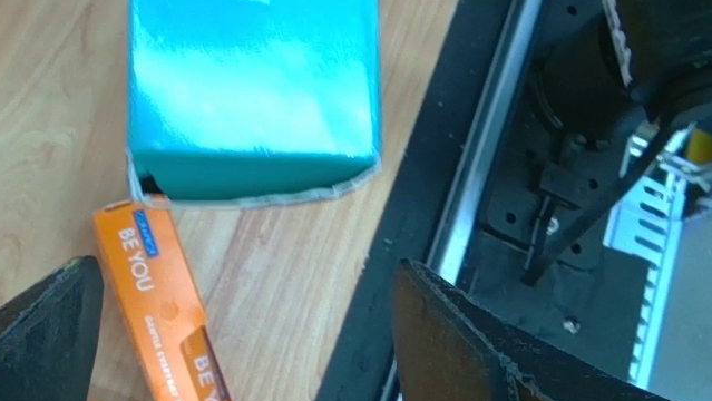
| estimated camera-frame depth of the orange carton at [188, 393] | 301 mm |
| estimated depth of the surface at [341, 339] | 371 mm |
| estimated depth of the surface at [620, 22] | 336 mm |
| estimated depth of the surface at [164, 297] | 308 mm |
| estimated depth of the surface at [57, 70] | 354 mm |
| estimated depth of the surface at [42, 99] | 348 mm |
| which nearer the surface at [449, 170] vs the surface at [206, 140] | the surface at [206, 140] |
